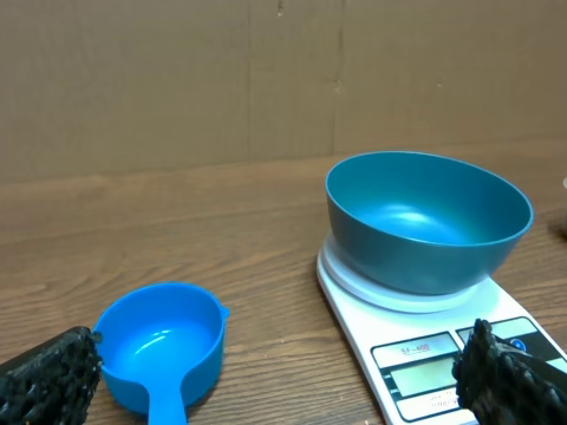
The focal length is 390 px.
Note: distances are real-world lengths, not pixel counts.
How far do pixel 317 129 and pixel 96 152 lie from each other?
1.127ft

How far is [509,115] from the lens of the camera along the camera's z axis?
0.741m

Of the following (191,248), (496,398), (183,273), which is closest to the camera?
(496,398)

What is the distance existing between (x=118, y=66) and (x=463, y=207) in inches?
18.33

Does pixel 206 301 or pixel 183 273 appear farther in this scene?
pixel 183 273

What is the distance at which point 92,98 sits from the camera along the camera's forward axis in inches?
20.74

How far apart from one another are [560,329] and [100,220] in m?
0.489

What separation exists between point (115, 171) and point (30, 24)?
0.691 feet

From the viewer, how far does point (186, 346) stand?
0.966ft

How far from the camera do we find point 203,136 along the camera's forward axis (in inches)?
23.39

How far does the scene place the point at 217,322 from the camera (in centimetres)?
27.5

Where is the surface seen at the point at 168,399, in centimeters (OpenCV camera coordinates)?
(-6.4, 10.3, 21.1)

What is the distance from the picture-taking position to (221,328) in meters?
0.267

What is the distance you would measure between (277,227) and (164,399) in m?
0.269

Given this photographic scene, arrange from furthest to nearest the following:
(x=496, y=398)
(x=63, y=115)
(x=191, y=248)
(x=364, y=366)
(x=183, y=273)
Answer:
1. (x=63, y=115)
2. (x=191, y=248)
3. (x=183, y=273)
4. (x=364, y=366)
5. (x=496, y=398)

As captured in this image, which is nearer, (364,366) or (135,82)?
(364,366)

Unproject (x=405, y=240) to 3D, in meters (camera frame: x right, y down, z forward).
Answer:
(0.083, 0.019, 0.260)

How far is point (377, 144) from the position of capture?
0.688 m

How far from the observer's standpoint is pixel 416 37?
614 millimetres

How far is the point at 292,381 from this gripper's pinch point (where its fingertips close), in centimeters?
20.3

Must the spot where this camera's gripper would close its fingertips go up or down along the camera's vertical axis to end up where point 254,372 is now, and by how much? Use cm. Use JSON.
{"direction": "down", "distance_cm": 8.5}

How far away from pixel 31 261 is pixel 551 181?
2.336 feet

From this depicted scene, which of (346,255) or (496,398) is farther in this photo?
(346,255)

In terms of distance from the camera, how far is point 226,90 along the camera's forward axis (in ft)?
1.875

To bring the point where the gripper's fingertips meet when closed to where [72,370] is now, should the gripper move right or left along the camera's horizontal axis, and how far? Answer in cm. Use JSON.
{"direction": "left", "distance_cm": 4.7}

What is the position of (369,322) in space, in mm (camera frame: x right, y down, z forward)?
(67, 86, 298)

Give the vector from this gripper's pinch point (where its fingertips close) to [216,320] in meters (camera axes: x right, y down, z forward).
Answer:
(-0.048, 0.044, 0.183)
